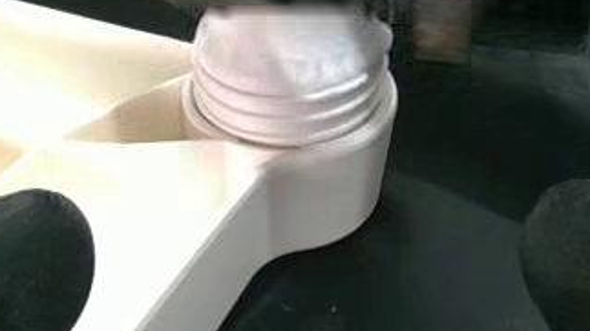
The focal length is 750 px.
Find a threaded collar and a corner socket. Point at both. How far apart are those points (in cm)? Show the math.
Threaded collar: at (285, 90), depth: about 15.2 cm
Corner socket: at (322, 152), depth: about 16.1 cm
Offset in the image plane: about 1.5 cm
Depth offset = 16.1 - 15.2 = 0.9 cm
Straight-line distance = sqrt(offset in the image plane^2 + depth offset^2) = sqrt(1.5^2 + 0.9^2) = 1.7 cm
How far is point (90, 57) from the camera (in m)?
0.191
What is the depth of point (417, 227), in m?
0.192
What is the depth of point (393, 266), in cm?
18.4
